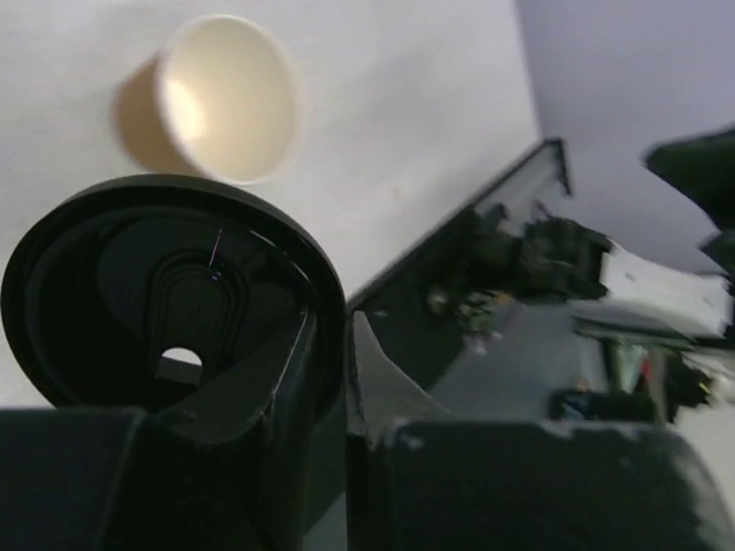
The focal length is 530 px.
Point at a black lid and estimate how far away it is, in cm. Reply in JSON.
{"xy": [150, 265], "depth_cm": 14.8}
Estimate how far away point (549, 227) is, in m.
0.515
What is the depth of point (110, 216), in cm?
13.4
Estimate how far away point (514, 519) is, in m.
0.029
